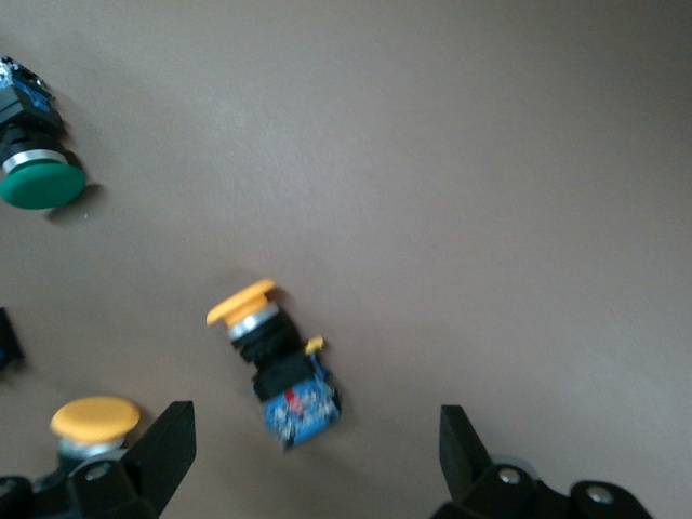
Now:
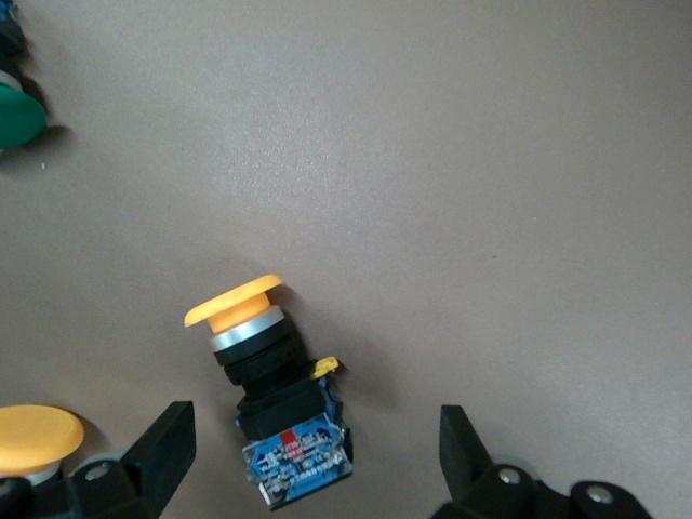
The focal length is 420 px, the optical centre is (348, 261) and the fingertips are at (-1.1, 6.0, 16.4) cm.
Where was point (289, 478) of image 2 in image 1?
[294, 424]
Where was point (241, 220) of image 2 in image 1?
[240, 241]
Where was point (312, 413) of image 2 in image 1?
[306, 375]
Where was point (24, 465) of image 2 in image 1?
[98, 438]
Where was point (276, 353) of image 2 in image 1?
[275, 337]
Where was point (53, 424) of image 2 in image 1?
[116, 408]
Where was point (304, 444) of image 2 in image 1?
[302, 399]
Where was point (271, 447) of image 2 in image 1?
[279, 402]
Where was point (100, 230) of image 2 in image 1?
[134, 261]
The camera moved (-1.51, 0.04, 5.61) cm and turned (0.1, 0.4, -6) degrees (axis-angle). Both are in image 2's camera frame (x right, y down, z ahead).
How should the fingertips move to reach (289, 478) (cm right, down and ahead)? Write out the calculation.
Same point in image 1: (294, 424)
Lens distortion: small
Corrected for the turn = (294, 424) rotated by (-0.1, -0.4, 6) degrees = (274, 418)
Shift in y = 418 - 478 = -60 px
Pixels from centre = 418 - 261 = 157 px
Depth = (focal length × move down - pixels from centre × move ahead) / shift = (420 × 0.04 - 157 × 5.61) / (-60) = (16.8 - 880.77) / (-60) = -863.97 / (-60) = 14.4 cm
Right of the camera = (x - centre x) × depth / focal length = (289 - 348) × 14.4 / 420 = -2.0 cm
Down from the camera = (y - centre y) × depth / focal length = (478 - 261) × 14.4 / 420 = 7.4 cm
From the fingertips = (right, down, depth) - fingertips = (-2.0, 7.4, 14.4) - (-1.1, 6.0, 16.4) = (-0.9, 1.4, -2.0) cm
Between the fingers? maybe
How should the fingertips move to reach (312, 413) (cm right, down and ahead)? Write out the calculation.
Same point in image 1: (306, 375)
Lens distortion: small
Corrected for the turn = (306, 375) rotated by (-0.1, -0.4, 6) degrees = (291, 371)
Shift in y = 371 - 413 = -42 px
Pixels from centre = 371 - 261 = 110 px
Depth = (focal length × move down - pixels from centre × move ahead) / shift = (420 × 0.04 - 110 × 5.61) / (-42) = (16.8 - 617.1) / (-42) = -600.3 / (-42) = 14.3 cm
Right of the camera = (x - centre x) × depth / focal length = (312 - 348) × 14.3 / 420 = -1.2 cm
Down from the camera = (y - centre y) × depth / focal length = (413 - 261) × 14.3 / 420 = 5.2 cm
From the fingertips = (right, down, depth) - fingertips = (-1.2, 5.2, 14.3) - (-1.1, 6.0, 16.4) = (-0.1, -0.8, -2.1) cm
Between the fingers? maybe
